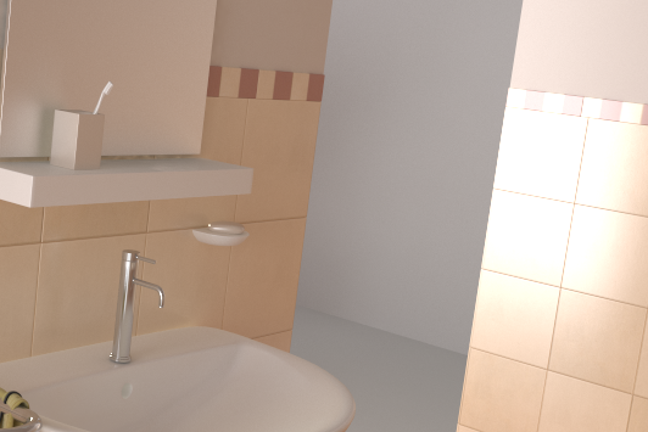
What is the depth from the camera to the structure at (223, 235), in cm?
219.0
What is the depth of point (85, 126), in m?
1.763
